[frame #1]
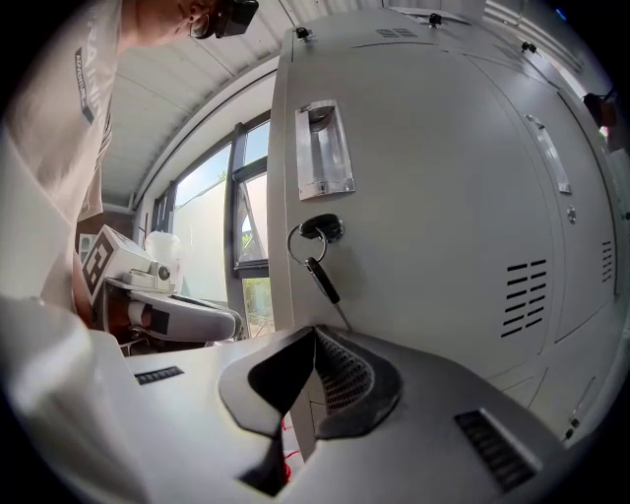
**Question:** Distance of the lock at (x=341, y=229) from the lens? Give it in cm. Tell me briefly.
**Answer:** About 11 centimetres from the camera.

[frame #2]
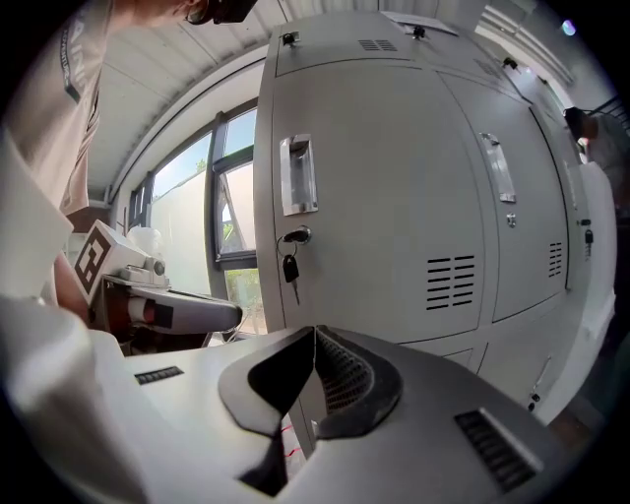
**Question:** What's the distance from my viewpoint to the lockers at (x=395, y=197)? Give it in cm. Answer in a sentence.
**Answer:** The lockers at (x=395, y=197) sit about 15 centimetres away.

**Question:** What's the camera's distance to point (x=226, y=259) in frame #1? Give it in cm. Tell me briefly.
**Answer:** Somewhere near 107 centimetres.

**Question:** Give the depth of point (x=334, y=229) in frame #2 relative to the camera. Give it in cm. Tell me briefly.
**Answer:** 16 centimetres, roughly.

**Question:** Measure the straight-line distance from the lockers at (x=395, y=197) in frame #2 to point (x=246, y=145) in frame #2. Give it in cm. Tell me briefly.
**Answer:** Just about 138 centimetres.

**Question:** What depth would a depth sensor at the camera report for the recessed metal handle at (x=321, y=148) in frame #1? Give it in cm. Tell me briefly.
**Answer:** Depth: 13 centimetres.

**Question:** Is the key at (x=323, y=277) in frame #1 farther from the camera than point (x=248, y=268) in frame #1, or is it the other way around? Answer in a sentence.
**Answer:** It's point (x=248, y=268) in frame #1.

